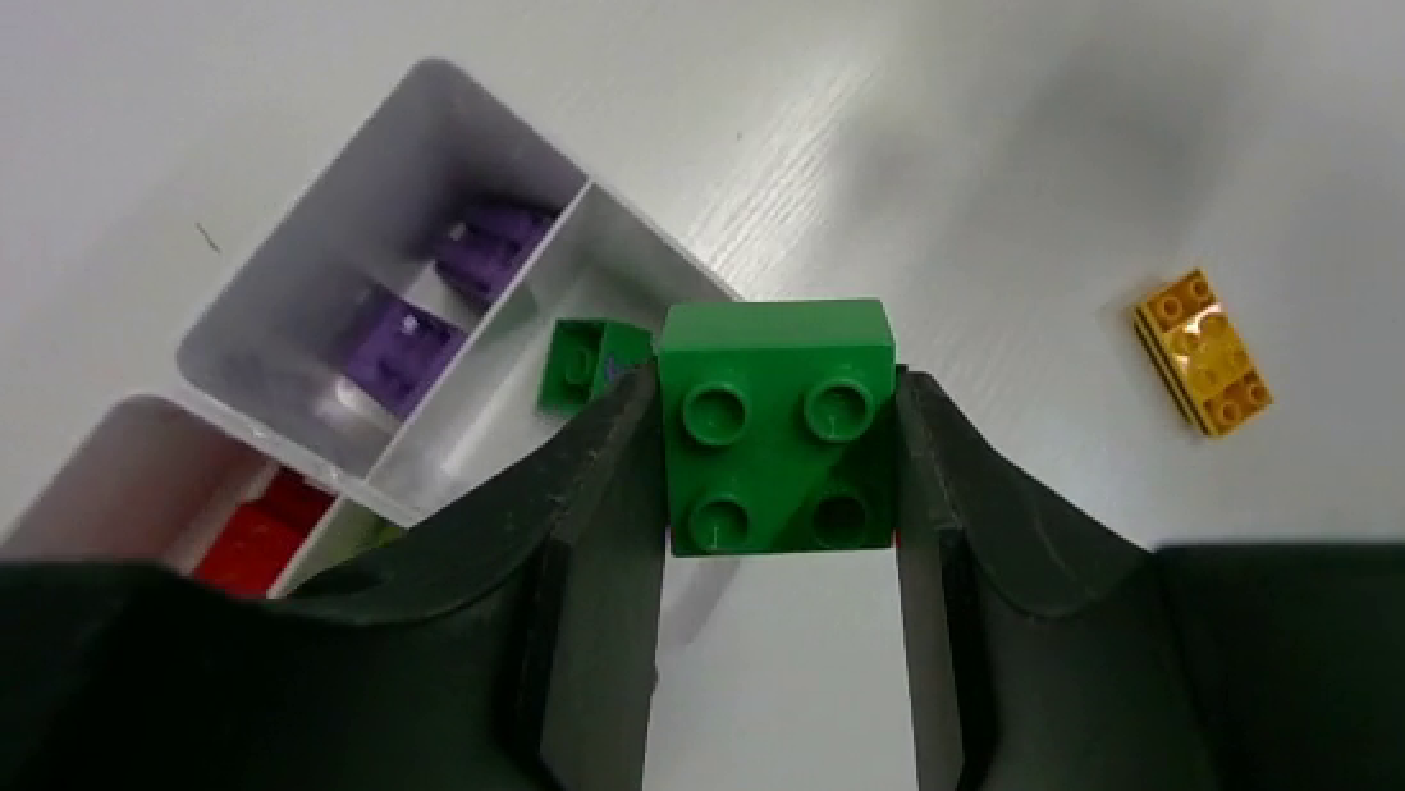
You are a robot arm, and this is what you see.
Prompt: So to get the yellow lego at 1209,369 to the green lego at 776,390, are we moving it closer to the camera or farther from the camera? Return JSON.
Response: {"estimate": "closer"}

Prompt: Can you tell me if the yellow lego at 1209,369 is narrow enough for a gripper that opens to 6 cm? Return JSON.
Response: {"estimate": true}

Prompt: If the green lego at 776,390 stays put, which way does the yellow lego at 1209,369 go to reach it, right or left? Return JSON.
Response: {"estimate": "left"}

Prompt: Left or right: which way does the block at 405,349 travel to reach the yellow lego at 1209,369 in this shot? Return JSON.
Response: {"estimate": "right"}

